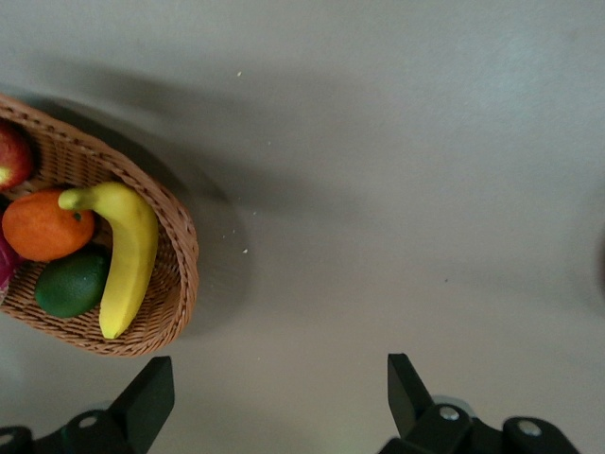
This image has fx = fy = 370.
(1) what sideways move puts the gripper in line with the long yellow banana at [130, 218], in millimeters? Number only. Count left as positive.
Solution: 144
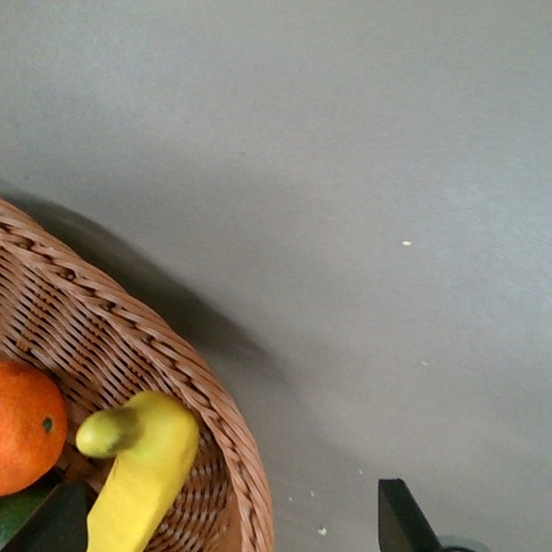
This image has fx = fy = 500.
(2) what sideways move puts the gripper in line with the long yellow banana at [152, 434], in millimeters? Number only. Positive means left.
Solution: 37
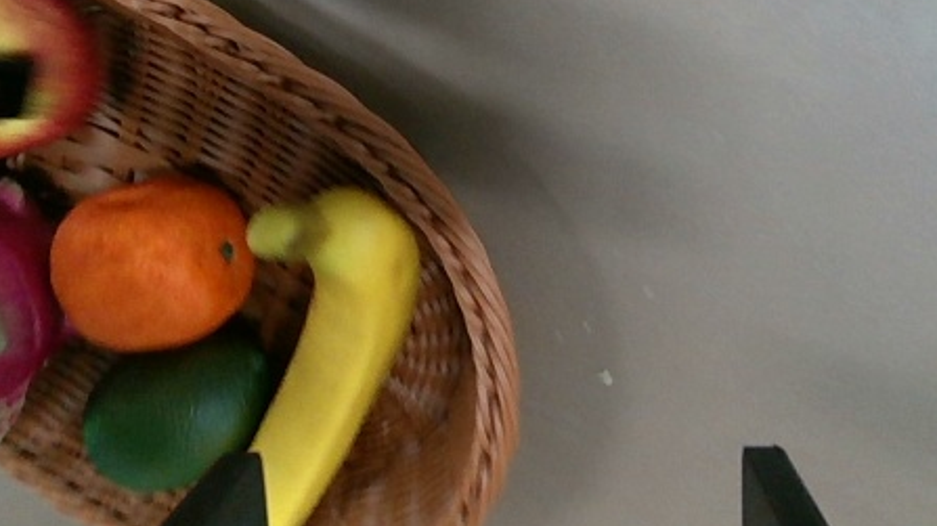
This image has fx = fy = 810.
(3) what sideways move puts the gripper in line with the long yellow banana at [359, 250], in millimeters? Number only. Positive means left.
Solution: 57
